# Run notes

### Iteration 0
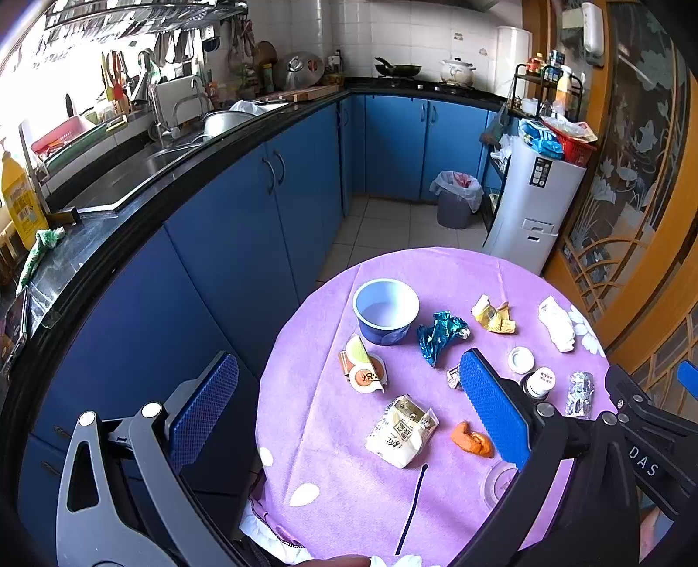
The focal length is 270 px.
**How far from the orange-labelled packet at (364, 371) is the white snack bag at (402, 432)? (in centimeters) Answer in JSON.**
{"estimate_cm": 8.1}


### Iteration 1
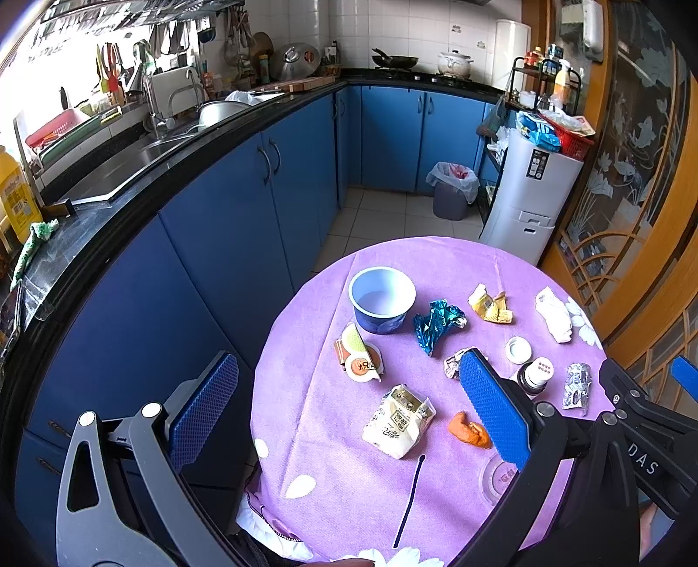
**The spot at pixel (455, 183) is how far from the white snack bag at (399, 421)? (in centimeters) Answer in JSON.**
{"estimate_cm": 141.1}


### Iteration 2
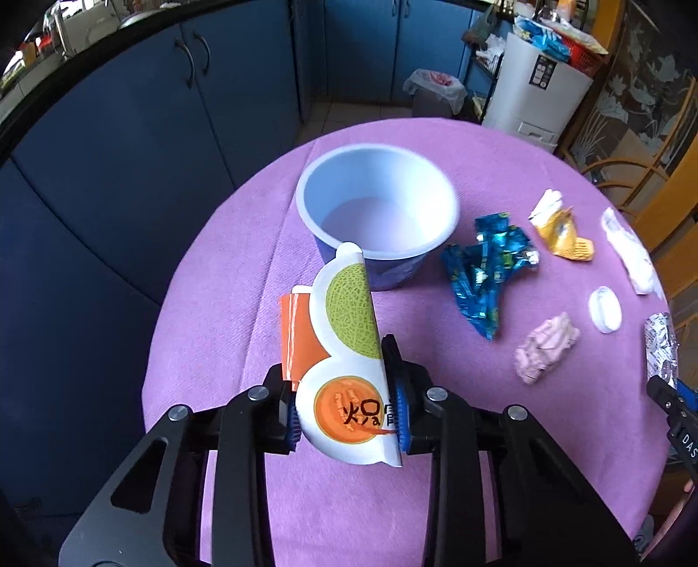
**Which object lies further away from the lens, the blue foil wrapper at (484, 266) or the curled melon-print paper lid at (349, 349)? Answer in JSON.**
{"estimate": "blue foil wrapper"}

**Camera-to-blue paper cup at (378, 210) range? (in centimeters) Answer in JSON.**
{"estimate_cm": 17.0}

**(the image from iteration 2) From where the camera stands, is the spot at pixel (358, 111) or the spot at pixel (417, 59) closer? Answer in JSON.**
{"estimate": "spot at pixel (417, 59)"}

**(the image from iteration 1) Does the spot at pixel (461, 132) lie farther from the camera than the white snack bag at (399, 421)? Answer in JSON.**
{"estimate": true}

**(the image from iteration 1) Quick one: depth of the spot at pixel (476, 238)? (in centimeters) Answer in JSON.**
{"estimate_cm": 141.9}

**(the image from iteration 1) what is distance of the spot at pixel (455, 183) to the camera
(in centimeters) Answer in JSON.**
{"estimate_cm": 135.2}

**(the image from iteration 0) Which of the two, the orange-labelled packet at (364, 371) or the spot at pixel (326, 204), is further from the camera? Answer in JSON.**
{"estimate": "spot at pixel (326, 204)"}

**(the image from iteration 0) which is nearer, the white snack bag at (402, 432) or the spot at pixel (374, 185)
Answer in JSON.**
{"estimate": "white snack bag at (402, 432)"}

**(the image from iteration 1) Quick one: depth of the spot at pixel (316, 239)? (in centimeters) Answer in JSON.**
{"estimate_cm": 119.8}

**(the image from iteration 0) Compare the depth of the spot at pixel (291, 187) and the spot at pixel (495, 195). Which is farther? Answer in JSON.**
{"estimate": "spot at pixel (495, 195)"}

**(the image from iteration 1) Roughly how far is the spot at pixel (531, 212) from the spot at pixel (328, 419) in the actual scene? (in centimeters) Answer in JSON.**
{"estimate_cm": 120.2}

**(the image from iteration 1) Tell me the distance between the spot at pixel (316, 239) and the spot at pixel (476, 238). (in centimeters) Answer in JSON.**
{"estimate_cm": 91.7}

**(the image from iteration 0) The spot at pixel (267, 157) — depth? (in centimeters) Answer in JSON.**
{"estimate_cm": 59.3}

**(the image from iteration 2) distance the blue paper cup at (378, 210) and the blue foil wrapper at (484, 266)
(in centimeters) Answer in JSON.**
{"estimate_cm": 7.7}

